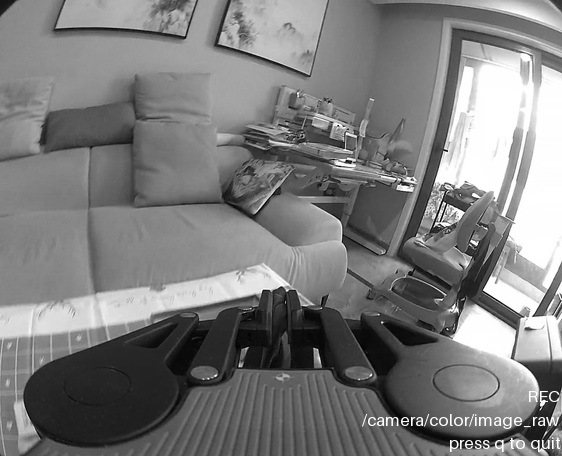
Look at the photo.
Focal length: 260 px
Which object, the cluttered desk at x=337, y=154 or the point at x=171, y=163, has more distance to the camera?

the cluttered desk at x=337, y=154

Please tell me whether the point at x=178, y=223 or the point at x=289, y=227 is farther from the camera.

the point at x=289, y=227

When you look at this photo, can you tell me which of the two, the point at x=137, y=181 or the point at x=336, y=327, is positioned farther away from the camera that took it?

the point at x=137, y=181

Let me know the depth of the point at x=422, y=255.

124.5 centimeters

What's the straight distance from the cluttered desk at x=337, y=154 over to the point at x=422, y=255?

68.4 centimeters

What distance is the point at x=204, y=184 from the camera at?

116.5 centimeters

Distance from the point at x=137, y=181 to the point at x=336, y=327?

113.6 centimeters

